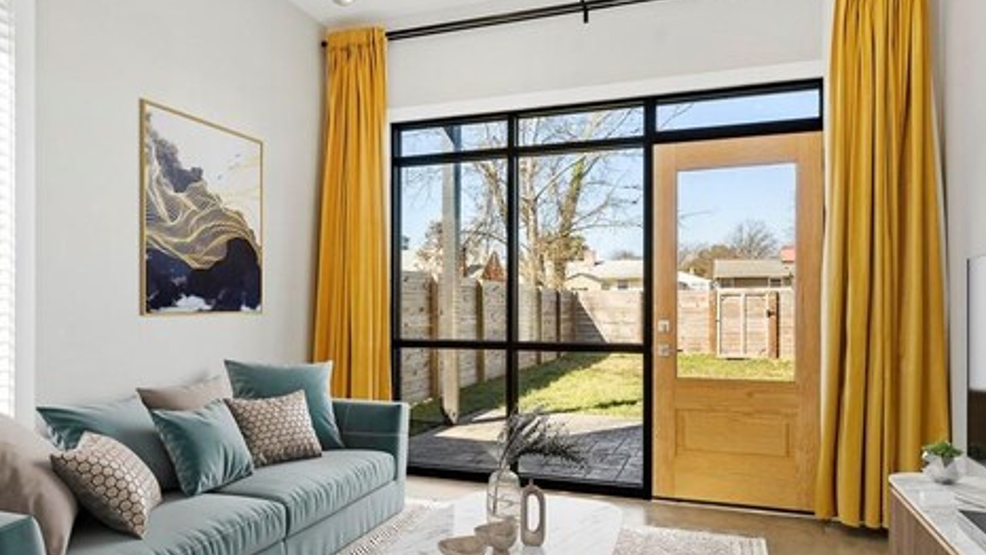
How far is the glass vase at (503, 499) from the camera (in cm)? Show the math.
Edge pixels: (504, 467), (502, 520)
Physical size ≈ 17.6 cm
Size in the image = sqrt((504 - 502)^2 + (520 - 467)^2) = 53 px
Focal length ≈ 680 px
Depth = focal length * physical size / size in the image = 680 * 17.6 / 53 = 225.8 cm
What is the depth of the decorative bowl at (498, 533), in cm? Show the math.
Edge pixels: (475, 533), (517, 533)
Physical size ≈ 12.0 cm
Size in the image = 517 - 475 = 42 px
Depth = focal length * physical size / size in the image = 680 * 12.0 / 42 = 194.3 cm
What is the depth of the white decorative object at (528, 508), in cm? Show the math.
Edge pixels: (534, 483), (531, 547)
Physical size ≈ 20.7 cm
Size in the image = sqrt((534 - 531)^2 + (547 - 483)^2) = 64 px
Depth = focal length * physical size / size in the image = 680 * 20.7 / 64 = 219.9 cm
